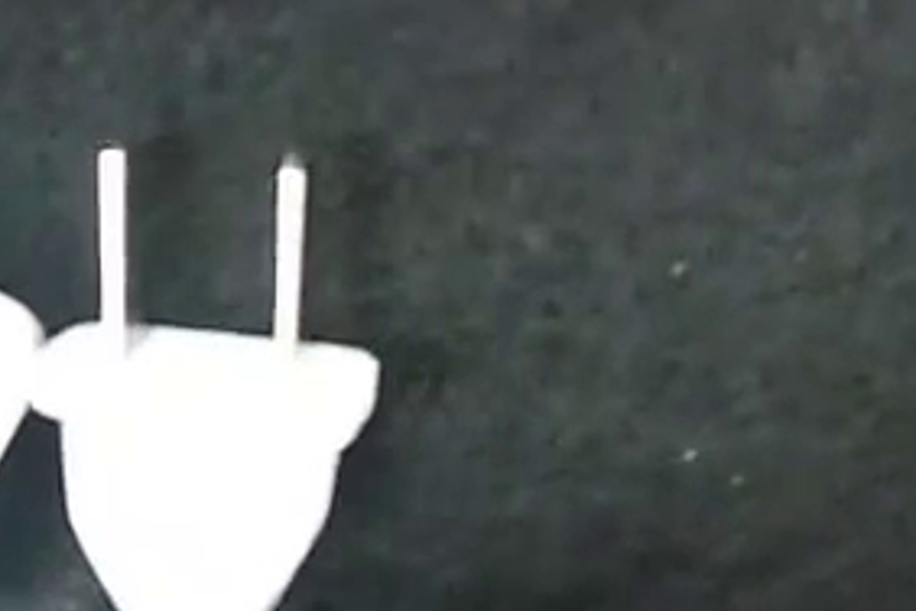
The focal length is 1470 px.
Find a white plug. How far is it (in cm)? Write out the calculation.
Location: (206, 433)
Endpoints: (62, 435), (327, 513)
Span in pixels = √((327 − 62)² + (513 − 435)²) = 276 px
True span ≈ 2.1 cm
Distance = focal length × true span ÷ span in pixels = 1470 × 2.1 ÷ 276 = 11.2 cm
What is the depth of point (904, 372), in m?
0.115
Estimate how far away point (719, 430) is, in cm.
11.7
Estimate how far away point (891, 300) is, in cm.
11.2
